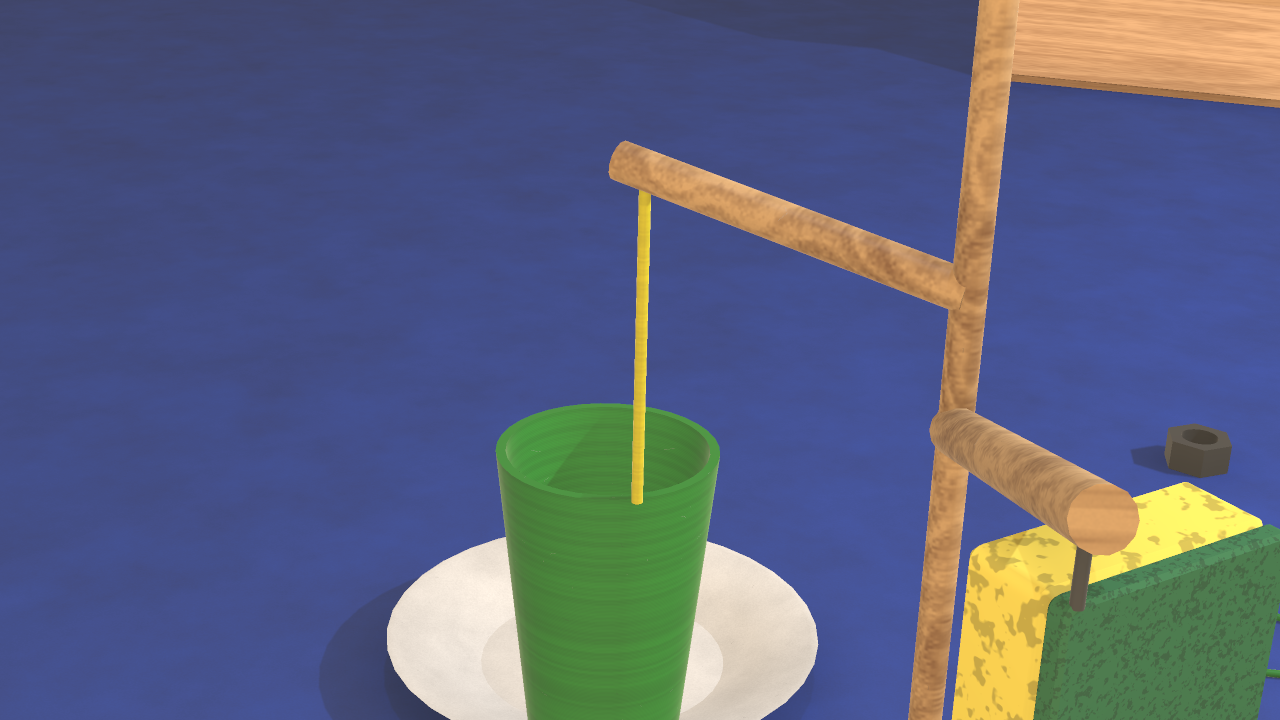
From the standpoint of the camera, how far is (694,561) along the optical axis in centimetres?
51.9

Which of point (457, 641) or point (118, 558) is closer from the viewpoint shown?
point (457, 641)

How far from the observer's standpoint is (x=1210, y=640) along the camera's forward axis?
345 millimetres

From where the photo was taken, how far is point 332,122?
1611mm

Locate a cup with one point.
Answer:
(605, 558)

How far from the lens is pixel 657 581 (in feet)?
1.670

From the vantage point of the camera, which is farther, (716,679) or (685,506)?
(716,679)

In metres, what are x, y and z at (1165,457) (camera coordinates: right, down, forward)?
(0.298, 0.055, 0.973)

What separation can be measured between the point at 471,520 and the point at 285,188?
61.0 centimetres

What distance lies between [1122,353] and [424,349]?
0.454 meters

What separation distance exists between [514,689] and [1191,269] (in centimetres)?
74.5

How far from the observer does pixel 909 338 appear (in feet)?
3.727

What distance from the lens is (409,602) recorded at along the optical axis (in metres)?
0.770

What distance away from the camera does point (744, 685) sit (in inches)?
28.81

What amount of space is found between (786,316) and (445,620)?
0.464 m

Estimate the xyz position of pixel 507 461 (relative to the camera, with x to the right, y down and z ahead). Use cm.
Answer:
(-4.0, 3.0, 51.2)

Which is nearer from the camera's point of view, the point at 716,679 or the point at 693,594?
the point at 693,594

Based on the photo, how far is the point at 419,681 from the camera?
71.3 cm
